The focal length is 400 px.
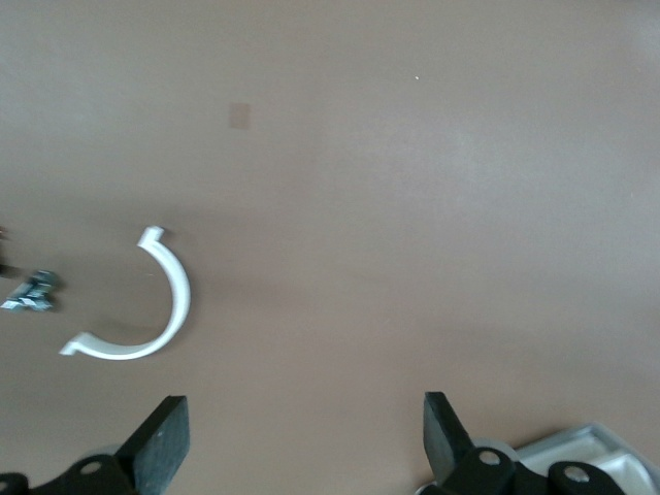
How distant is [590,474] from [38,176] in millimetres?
570

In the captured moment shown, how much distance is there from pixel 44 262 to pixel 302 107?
36.7 cm

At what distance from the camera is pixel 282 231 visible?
1.637 feet

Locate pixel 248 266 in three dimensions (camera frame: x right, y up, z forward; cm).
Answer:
(-10.7, -1.8, 50.5)

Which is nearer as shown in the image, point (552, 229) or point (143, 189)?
point (143, 189)

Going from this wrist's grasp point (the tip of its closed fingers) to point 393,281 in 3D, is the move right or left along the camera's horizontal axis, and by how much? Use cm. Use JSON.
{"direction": "right", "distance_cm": 8.9}

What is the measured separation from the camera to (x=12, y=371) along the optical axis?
50.9 centimetres

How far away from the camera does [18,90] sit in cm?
44.8

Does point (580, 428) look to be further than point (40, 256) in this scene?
Yes

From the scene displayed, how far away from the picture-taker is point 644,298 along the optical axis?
549mm

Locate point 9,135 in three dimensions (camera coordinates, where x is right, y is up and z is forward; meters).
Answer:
(-0.372, 0.134, 0.456)

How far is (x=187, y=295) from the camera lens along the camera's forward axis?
0.499m

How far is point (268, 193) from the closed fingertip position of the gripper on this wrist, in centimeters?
35.8

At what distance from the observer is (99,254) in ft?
1.603

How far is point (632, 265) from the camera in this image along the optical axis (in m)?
0.539

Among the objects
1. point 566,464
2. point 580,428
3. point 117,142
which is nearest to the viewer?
point 566,464

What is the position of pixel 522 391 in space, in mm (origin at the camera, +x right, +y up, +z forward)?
(269, -198, 564)

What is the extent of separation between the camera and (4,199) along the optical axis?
469mm

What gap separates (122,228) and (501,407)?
56.4 centimetres

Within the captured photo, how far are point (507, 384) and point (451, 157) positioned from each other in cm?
32.7

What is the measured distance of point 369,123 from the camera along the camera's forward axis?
1.579ft

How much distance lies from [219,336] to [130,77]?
1.074 ft

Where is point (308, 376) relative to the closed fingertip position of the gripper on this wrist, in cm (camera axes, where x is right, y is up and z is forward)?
(-2.3, -10.6, 37.4)

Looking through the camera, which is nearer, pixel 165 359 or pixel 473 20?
pixel 473 20

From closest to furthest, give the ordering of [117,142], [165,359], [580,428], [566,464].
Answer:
[566,464] < [117,142] < [165,359] < [580,428]

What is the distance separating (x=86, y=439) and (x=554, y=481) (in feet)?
2.023

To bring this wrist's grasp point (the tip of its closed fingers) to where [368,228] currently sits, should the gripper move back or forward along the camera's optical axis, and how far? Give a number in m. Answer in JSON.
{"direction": "forward", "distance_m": 0.342}
